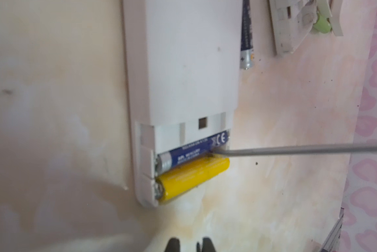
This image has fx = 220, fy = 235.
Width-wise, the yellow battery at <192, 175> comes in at 0.4 in.
